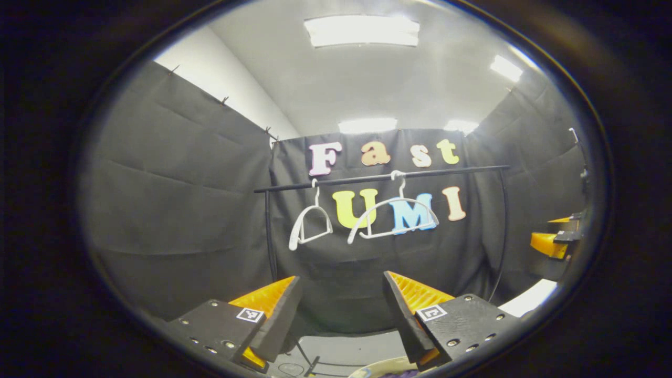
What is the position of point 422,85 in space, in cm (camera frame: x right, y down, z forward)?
(120.1, -165.8, 165.6)

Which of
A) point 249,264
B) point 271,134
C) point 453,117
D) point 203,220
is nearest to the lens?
point 203,220

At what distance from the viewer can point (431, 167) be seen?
121.9cm

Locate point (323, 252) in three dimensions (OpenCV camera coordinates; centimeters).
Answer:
(-8.7, 47.7, 106.8)

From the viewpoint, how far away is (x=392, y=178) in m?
0.481

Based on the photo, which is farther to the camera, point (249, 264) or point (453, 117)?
point (453, 117)

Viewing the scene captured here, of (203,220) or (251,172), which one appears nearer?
(203,220)

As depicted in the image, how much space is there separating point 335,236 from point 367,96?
224.6 cm

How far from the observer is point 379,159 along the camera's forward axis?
131.6cm

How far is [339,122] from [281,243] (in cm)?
258.8

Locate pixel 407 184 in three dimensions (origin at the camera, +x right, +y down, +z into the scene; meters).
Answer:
(0.532, -0.054, 1.173)

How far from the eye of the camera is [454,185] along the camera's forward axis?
3.686 feet

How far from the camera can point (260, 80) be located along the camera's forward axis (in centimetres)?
164.6

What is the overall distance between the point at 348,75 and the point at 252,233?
7.438 feet

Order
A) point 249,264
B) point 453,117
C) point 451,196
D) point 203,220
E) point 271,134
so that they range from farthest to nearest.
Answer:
point 453,117
point 271,134
point 451,196
point 249,264
point 203,220

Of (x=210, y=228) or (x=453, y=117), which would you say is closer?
(x=210, y=228)

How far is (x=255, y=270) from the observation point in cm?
94.3

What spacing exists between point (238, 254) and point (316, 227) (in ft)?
1.930

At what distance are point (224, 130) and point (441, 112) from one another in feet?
9.959

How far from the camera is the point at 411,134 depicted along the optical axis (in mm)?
1343

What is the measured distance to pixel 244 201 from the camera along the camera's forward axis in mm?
1043

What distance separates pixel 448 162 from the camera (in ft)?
3.960

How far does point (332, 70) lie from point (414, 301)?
2361 millimetres
